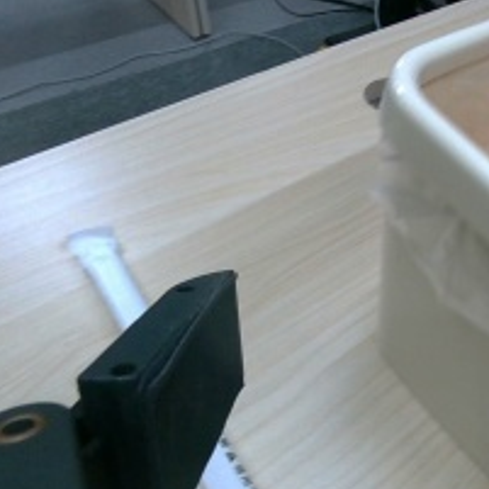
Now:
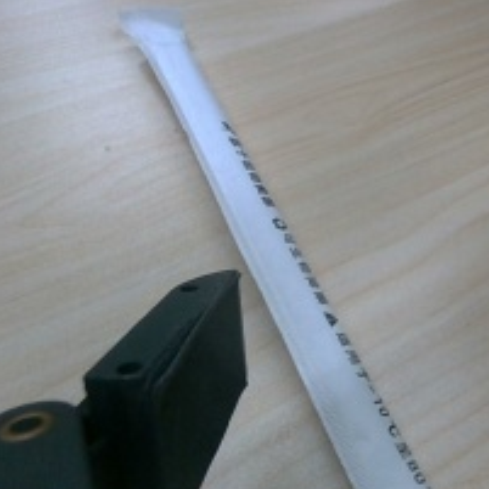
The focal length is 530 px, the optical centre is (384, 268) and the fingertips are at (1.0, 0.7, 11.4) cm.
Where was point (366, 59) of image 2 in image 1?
[250, 245]
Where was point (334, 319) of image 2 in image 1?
[233, 456]
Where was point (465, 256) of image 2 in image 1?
[323, 394]
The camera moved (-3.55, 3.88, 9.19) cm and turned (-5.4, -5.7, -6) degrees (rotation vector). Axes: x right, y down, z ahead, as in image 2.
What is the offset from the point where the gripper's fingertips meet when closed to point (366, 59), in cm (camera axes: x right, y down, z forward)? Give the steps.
Match in image 1: (250, 245)
Lens distortion: small
Without the rotation = (250, 245) rotated by (5.4, 5.7, 6) degrees = (310, 185)
Disparity in y = 185 - 59 = 126 px
Pixels from centre = 185 - 268 = -83 px
Depth = (focal length · move down - pixels from centre · move ahead) / disparity = (530 · 3.88 - (-83) · 9.19) / 126 = (2056.4 - (-762.77)) / 126 = 2819.17 / 126 = 22.4 cm
Right of the camera = (x - centre x) · depth / focal length = (366 - 384) · 22.4 / 530 = -0.8 cm
Down from the camera = (y - centre y) · depth / focal length = (59 - 268) · 22.4 / 530 = -8.8 cm
Offset = (right, down, depth) - fingertips = (-0.8, -8.8, 22.4) - (1.0, 0.7, 11.4) = (-1.8, -9.5, 11.0) cm
Would closing now pinch that exact spot? no
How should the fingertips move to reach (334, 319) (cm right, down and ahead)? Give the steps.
Match in image 1: (233, 456)
Lens distortion: small
Without the rotation = (233, 456) rotated by (5.4, 5.7, 6) degrees = (277, 385)
Disparity in y = 385 - 319 = 66 px
Pixels from centre = 385 - 268 = 117 px
Depth = (focal length · move down - pixels from centre · move ahead) / disparity = (530 · 3.88 - 117 · 9.19) / 66 = (2056.4 - 1075.23) / 66 = 981.17 / 66 = 14.9 cm
Right of the camera = (x - centre x) · depth / focal length = (334 - 384) · 14.9 / 530 = -1.4 cm
Down from the camera = (y - centre y) · depth / focal length = (319 - 268) · 14.9 / 530 = 1.4 cm
Offset = (right, down, depth) - fingertips = (-1.4, 1.4, 14.9) - (1.0, 0.7, 11.4) = (-2.4, 0.7, 3.5) cm
Would closing now pinch that exact spot? no
